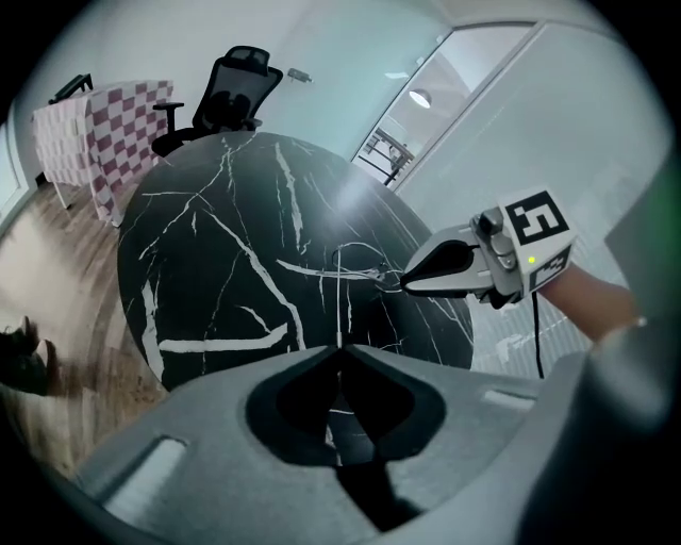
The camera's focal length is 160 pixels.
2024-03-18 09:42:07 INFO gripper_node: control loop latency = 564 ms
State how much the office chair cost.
Can't tell from the photo.
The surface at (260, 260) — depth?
The z-distance from the camera to the surface at (260, 260) is 161 millimeters.
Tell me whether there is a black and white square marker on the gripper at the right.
Yes, the gripper at the right has a black and white square marker.
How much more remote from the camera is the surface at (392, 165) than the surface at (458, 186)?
In this image, the surface at (392, 165) is behind the surface at (458, 186) by roughly 1274 millimeters.
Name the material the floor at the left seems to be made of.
Wood or wood-look planks.
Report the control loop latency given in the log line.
564 ms
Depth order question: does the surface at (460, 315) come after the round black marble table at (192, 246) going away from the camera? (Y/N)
Y
